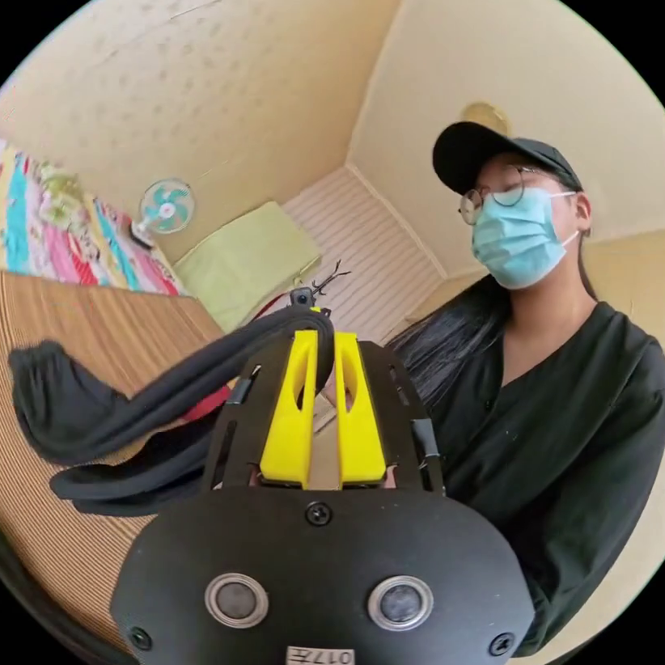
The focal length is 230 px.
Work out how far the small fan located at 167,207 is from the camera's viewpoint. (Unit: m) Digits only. 0.95
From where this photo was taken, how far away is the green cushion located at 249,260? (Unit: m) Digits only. 1.99
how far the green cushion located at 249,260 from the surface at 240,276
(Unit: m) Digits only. 0.19
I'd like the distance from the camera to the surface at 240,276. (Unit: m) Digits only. 1.93
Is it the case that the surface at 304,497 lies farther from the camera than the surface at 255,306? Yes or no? No
